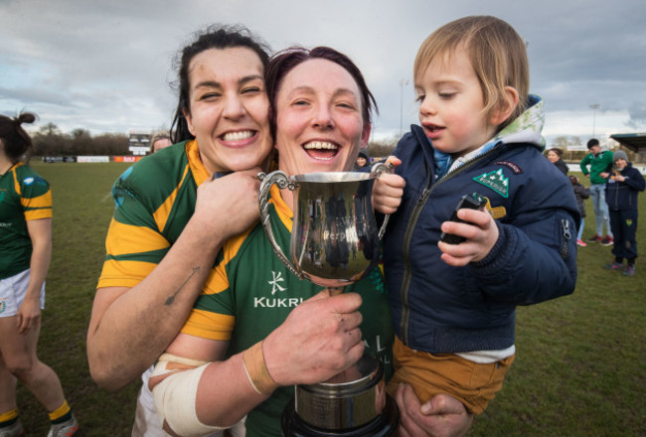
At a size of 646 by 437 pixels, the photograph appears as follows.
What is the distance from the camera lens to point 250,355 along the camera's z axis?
1250mm

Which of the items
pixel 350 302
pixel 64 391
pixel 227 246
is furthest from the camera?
pixel 64 391

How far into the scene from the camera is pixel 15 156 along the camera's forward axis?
3498 mm

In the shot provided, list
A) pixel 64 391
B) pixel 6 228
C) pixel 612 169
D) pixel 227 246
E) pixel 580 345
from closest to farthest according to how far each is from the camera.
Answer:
pixel 227 246, pixel 6 228, pixel 64 391, pixel 580 345, pixel 612 169

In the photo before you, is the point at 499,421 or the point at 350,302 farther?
the point at 499,421

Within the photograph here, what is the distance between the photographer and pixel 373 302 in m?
1.58

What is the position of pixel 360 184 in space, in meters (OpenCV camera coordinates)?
(0.11, -0.11, 1.19)

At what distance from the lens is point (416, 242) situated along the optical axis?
1521mm

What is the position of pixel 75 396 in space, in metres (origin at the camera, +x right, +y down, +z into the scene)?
(-2.52, 1.81, 3.91)

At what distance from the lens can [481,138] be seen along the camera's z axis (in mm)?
1660

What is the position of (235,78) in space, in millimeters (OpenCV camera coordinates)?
(-391, -621, 1713)

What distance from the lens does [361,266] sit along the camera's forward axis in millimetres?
1210

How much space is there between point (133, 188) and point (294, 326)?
3.25 ft

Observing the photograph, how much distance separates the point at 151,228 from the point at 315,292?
746mm

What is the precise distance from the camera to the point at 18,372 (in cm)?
326

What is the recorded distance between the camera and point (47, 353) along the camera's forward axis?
182 inches

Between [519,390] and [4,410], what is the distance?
481 cm

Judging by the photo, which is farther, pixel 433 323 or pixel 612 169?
pixel 612 169

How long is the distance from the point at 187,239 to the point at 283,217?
1.32 feet

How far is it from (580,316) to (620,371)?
156cm

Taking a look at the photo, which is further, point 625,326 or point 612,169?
point 612,169

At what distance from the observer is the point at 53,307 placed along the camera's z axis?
5828 mm

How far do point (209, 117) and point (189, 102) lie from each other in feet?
0.96
